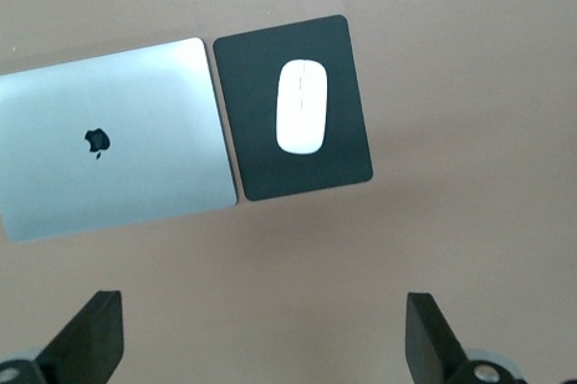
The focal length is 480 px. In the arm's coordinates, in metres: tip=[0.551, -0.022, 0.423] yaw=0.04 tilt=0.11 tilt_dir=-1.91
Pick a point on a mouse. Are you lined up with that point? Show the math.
Mouse: at (302, 105)
Going straight down, the gripper lands at: (302, 106)
Offset right in the picture ≈ 0.001 m
Offset up in the picture ≈ 0.002 m
Picture right, in the arm's axes = (cos(yaw), sin(yaw)) = (cos(0.04), sin(0.04)) = (0.999, 0.040)
Picture up, in the arm's axes = (-sin(yaw), cos(yaw)) = (-0.040, 0.999)
Move = offset right × picture right + offset up × picture up = 0.001 × (0.999, 0.040) + 0.002 × (-0.040, 0.999) = (0.001, 0.002) m
Goal = tip + move = (0.551, -0.022) + (0.001, 0.002) = (0.552, -0.020) m
Distance to move = √(0.001² + 0.002²) = 0.002 m
Lined up (within 0.02 m)? 0.002 < 0.02, so yes
